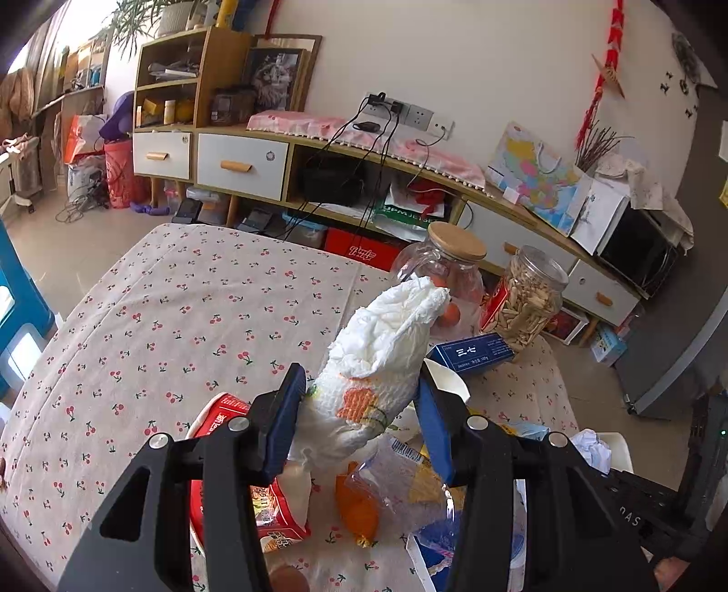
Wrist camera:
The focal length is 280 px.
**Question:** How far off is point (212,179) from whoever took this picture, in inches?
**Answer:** About 33 in.

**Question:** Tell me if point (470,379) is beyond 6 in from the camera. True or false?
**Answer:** True.

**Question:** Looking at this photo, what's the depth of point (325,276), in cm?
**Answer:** About 41 cm.

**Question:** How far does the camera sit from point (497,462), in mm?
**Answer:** About 54 mm.

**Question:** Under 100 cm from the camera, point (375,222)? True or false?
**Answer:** True.

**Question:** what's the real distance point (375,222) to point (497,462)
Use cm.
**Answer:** About 85 cm.

